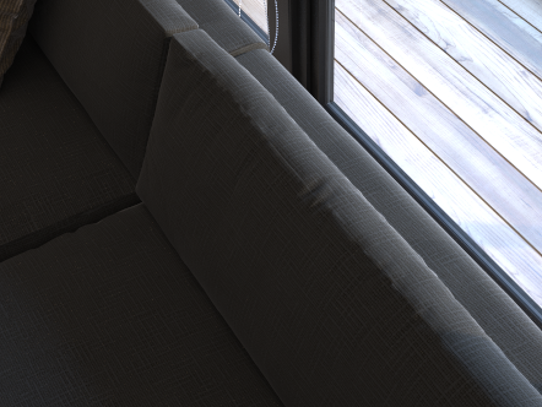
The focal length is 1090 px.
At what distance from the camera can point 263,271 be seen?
5.44ft

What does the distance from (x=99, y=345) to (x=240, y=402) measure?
258 mm

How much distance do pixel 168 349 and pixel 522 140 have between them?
751 millimetres

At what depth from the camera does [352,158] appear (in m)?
1.78

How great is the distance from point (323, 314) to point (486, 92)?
705mm

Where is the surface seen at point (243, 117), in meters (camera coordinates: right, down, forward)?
(-0.04, -0.14, 1.73)

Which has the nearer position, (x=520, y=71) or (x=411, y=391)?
(x=411, y=391)

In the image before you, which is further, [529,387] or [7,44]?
[7,44]

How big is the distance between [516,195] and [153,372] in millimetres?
796

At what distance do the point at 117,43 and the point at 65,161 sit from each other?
0.92 ft

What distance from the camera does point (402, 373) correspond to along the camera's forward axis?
4.74ft

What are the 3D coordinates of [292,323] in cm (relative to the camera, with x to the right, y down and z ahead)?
(3, 17, 161)

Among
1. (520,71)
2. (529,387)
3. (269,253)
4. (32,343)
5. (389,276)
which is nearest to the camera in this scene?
(529,387)

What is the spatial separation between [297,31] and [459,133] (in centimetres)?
55

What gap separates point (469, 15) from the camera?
6.60 ft

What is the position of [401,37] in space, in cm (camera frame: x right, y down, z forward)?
(26, -34, 225)

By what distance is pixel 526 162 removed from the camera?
80.7 inches

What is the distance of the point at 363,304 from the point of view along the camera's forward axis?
1.51m

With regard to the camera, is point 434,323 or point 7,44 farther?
point 7,44

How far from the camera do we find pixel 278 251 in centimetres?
163

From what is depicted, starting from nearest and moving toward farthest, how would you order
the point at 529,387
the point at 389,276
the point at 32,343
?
1. the point at 529,387
2. the point at 389,276
3. the point at 32,343

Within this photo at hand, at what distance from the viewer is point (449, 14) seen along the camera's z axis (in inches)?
81.2

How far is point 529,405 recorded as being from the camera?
4.42 feet
